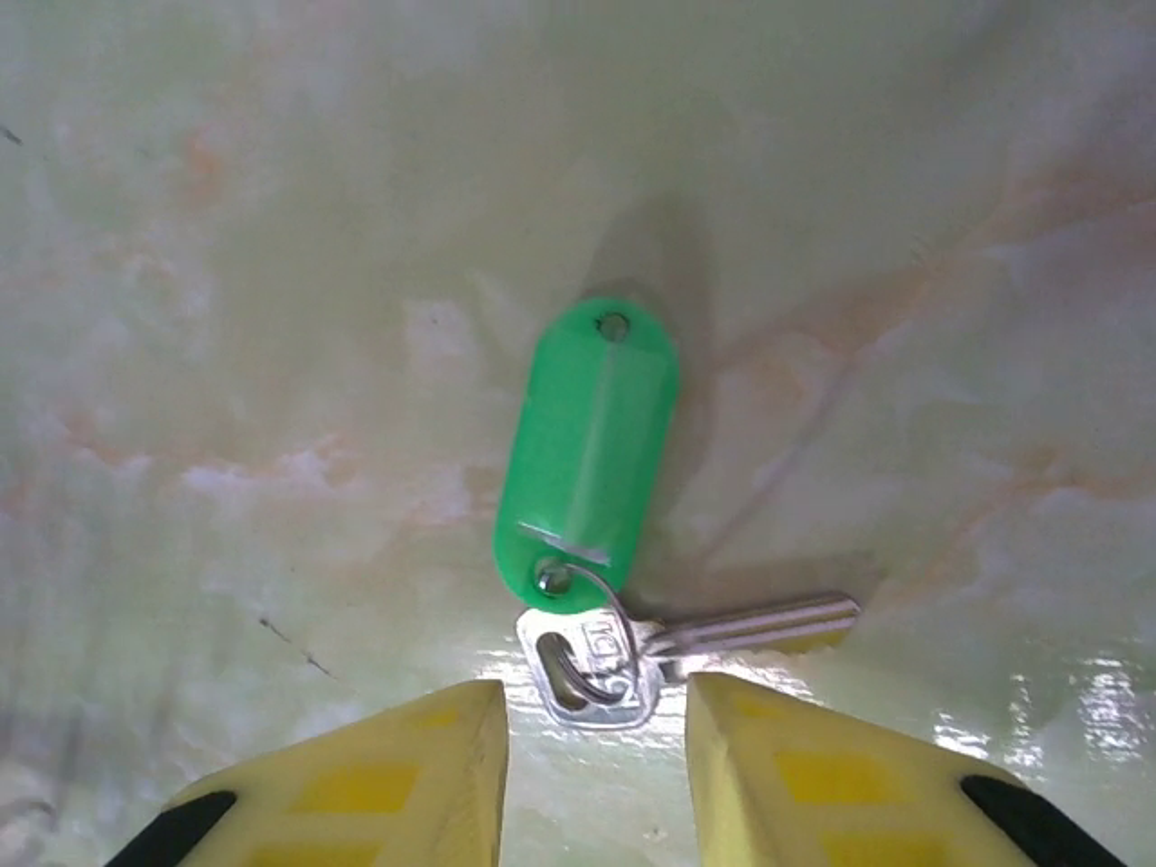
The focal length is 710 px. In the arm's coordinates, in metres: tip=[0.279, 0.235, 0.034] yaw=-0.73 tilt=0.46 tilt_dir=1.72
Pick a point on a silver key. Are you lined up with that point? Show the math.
Silver key: at (672, 638)
Where the gripper would land: (643, 641)
Offset right in the picture ≈ 0.005 m
Offset up in the picture ≈ 0.000 m
Picture right, in the arm's axes = (cos(yaw), sin(yaw)) = (cos(-0.73), sin(-0.73)) = (0.745, -0.667)
Picture up, in the arm's axes = (-sin(yaw), cos(yaw)) = (0.667, 0.745)
Move = offset right × picture right + offset up × picture up = 0.005 × (0.745, -0.667) + 0.000 × (0.667, 0.745) = (0.004, -0.003) m
New position = tip + move = (0.279, 0.235) + (0.004, -0.003) = (0.283, 0.232) m
Length of the move = √(0.004² + (-0.003)²) = 0.005 m
Lined up (within 0.02 m)? 0.005 < 0.02, so yes
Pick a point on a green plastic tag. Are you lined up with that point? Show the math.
Green plastic tag: at (589, 439)
Where the gripper would land: (643, 641)
Offset right in the picture ≈ -0.005 m
Offset up in the picture ≈ 0.033 m
Picture right, in the arm's axes = (cos(yaw), sin(yaw)) = (cos(-0.73), sin(-0.73)) = (0.745, -0.667)
Picture up, in the arm's axes = (-sin(yaw), cos(yaw)) = (0.667, 0.745)
Move = offset right × picture right + offset up × picture up = -0.005 × (0.745, -0.667) + 0.033 × (0.667, 0.745) = (0.018, 0.028) m
New position = tip + move = (0.279, 0.235) + (0.018, 0.028) = (0.297, 0.263) m
Length of the move = √(0.018² + 0.028²) = 0.033 m
Lined up (within 0.02 m)? 0.033 ≥ 0.02, so no
